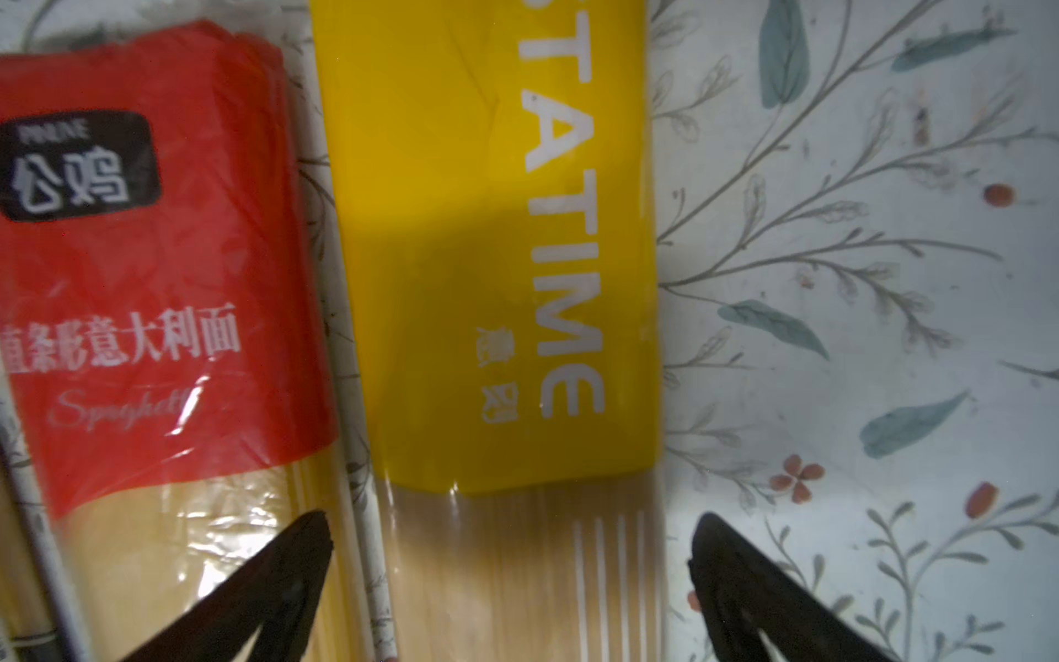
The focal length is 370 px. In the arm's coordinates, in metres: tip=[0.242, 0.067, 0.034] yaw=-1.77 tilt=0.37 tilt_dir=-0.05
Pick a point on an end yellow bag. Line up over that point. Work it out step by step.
End yellow bag: pixel (487, 100)
Where the gripper would land: (515, 536)
Offset right in the image ≈ -0.006 m
Offset up in the image ≈ 0.097 m
Image right, in the arm's axes = (cos(yaw), sin(yaw)) = (cos(-1.77), sin(-1.77)) = (-0.198, -0.980)
Image up, in the arm's axes = (-sin(yaw), cos(yaw)) = (0.980, -0.198)
Move = offset right * image right + offset up * image up = -0.006 * (-0.198, -0.980) + 0.097 * (0.980, -0.198) = (0.096, -0.013) m
New position = tip + move = (0.242, 0.067) + (0.096, -0.013) = (0.338, 0.054) m
Length of the move = sqrt(0.096^2 + (-0.013)^2) = 0.097 m
Lined up to begin with (within 0.02 m)? 0.097 >= 0.02, so no
